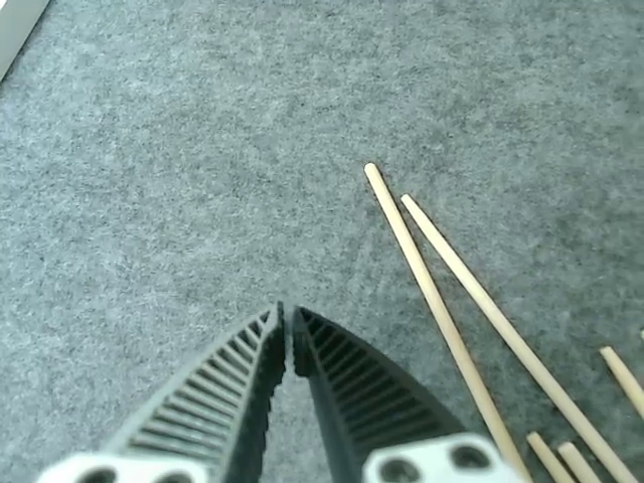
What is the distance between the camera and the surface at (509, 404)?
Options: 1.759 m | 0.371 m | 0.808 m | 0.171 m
0.171 m
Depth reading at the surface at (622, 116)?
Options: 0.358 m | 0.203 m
0.203 m
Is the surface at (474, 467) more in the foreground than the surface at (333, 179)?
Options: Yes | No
Yes
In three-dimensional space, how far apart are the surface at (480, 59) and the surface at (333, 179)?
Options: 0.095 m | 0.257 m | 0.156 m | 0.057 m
0.095 m
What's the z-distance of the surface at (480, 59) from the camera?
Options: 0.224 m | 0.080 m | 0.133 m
0.224 m
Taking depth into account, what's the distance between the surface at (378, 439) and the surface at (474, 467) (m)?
0.017 m
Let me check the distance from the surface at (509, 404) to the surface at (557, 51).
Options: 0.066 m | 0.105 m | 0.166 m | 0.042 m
0.166 m
